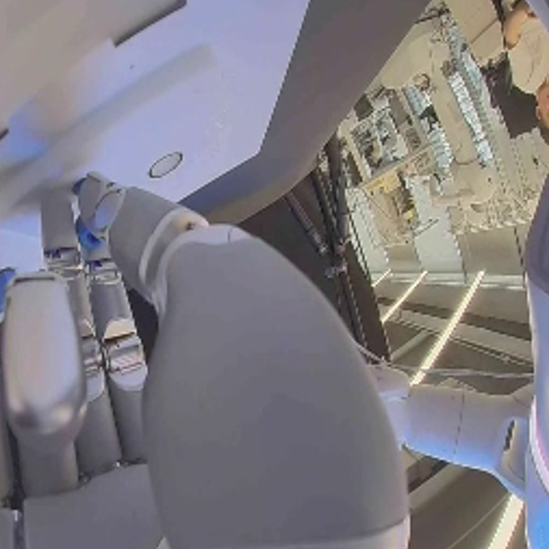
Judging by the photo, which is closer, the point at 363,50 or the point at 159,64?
the point at 159,64

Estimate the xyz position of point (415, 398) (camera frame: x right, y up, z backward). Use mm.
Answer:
(236, -152, -450)

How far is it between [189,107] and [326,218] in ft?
2.20

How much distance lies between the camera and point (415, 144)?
3.08m

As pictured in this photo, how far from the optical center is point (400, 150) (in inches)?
126.16

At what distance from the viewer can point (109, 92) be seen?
0.266ft

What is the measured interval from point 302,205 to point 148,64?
690 millimetres

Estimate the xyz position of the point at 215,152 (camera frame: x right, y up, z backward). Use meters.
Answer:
(-0.039, 0.070, -0.202)

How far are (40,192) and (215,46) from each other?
0.09m

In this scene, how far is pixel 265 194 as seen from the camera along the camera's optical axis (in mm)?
509

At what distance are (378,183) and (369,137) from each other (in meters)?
0.42

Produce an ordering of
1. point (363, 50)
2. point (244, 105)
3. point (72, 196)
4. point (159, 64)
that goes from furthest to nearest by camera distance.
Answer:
point (363, 50) > point (244, 105) > point (72, 196) > point (159, 64)

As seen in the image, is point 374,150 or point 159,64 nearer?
point 159,64

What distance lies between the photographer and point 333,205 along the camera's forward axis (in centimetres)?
73.3

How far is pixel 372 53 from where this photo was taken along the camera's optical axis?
21.5 centimetres

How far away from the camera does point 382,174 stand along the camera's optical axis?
10.227 feet

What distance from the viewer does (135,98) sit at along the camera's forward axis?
0.309ft

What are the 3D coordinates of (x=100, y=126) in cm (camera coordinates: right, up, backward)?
(-6.3, 4.7, -9.3)

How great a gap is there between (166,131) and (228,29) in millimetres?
53

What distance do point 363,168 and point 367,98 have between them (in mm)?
595

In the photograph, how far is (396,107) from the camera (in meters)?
3.02

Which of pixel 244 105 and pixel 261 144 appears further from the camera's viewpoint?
pixel 261 144

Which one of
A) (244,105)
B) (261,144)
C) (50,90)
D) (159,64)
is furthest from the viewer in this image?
(261,144)
